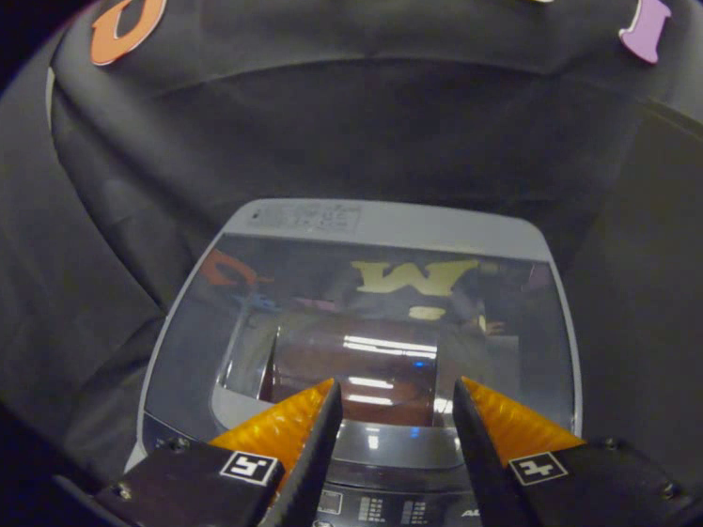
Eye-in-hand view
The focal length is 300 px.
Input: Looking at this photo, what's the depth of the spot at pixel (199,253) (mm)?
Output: It's 844 millimetres away.
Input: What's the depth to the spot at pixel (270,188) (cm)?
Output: It's 62.8 centimetres away.
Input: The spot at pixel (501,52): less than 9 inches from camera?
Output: No
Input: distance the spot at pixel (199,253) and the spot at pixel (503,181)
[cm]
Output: Approximately 84.3 centimetres.
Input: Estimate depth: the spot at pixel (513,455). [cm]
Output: Close to 7.0 centimetres.
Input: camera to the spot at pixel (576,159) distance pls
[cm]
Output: 44.4 centimetres.
